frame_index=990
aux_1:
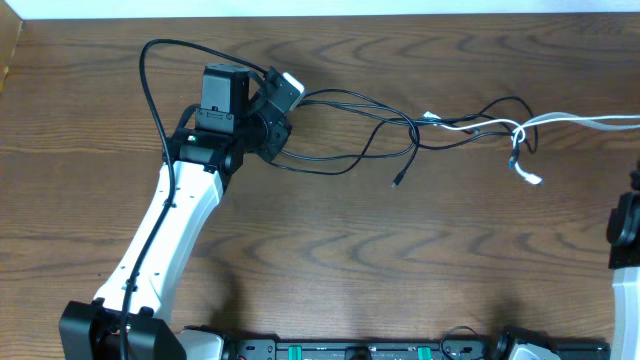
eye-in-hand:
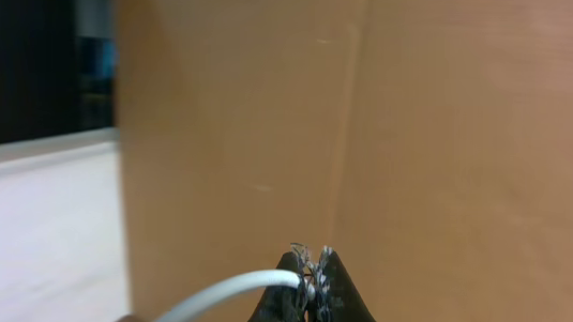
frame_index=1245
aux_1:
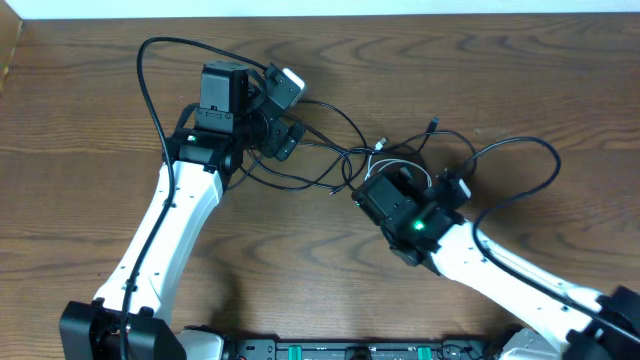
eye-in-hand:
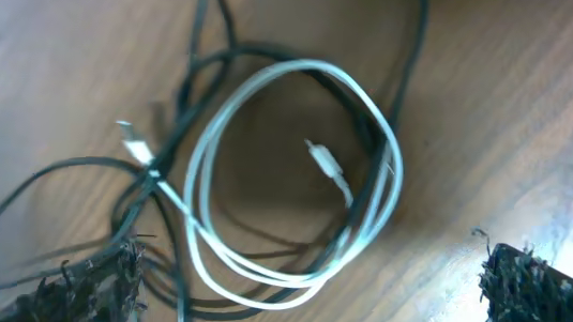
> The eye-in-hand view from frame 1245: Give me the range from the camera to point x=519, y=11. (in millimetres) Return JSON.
{"value_mm": 154}
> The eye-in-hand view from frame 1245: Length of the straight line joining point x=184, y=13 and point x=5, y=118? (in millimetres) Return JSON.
{"value_mm": 232}
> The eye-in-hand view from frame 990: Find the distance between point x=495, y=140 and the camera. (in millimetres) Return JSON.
{"value_mm": 361}
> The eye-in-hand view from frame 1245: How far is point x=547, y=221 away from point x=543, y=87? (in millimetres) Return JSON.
{"value_mm": 60}
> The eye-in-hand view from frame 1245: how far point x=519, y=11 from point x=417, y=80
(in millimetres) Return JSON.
{"value_mm": 54}
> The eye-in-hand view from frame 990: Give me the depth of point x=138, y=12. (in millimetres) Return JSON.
{"value_mm": 541}
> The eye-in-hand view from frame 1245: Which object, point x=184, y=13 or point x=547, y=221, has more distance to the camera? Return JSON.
{"value": "point x=184, y=13"}
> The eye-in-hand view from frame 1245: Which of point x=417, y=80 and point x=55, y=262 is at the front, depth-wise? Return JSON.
{"value": "point x=417, y=80"}
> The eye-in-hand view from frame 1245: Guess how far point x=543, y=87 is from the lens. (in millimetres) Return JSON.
{"value_mm": 148}
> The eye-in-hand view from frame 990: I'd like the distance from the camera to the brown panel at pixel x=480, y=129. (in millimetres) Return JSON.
{"value_mm": 365}
